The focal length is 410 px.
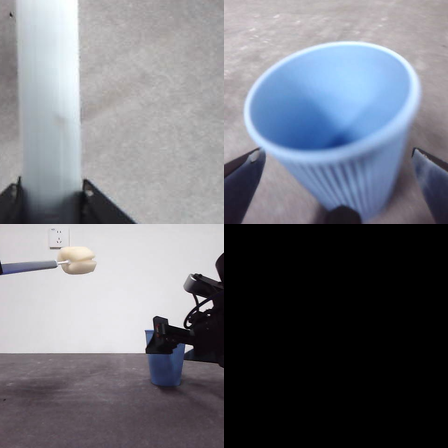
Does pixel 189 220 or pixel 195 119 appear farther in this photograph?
pixel 195 119

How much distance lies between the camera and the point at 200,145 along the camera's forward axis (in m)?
0.335

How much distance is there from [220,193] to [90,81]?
13.2 cm

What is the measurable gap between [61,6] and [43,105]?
2.7 cm

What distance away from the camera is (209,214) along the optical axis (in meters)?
0.322

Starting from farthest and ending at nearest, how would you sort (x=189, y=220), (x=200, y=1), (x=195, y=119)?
(x=200, y=1)
(x=195, y=119)
(x=189, y=220)

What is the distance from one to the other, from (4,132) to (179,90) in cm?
14.6

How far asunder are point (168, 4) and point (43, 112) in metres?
0.278

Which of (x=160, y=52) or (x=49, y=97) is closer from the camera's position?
(x=49, y=97)

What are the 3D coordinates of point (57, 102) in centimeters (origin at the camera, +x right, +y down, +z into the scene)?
(-1.5, -0.3, 11.1)

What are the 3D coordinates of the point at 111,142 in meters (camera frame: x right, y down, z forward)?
(0.000, 0.024, 0.321)

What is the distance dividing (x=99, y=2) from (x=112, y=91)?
0.081 m

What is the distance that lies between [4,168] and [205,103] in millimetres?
169

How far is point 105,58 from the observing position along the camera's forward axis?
33.9 centimetres

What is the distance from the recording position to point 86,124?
0.321m

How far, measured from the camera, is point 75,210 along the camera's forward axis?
11.8cm

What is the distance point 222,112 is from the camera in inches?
13.63

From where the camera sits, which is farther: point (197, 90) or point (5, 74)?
point (197, 90)

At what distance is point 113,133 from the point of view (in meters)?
0.324

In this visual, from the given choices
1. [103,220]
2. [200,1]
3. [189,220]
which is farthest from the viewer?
[200,1]

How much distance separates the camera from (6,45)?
326 millimetres

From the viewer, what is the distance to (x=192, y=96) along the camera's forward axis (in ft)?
1.131

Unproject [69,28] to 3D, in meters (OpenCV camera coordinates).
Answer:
(-0.012, -0.023, 0.111)
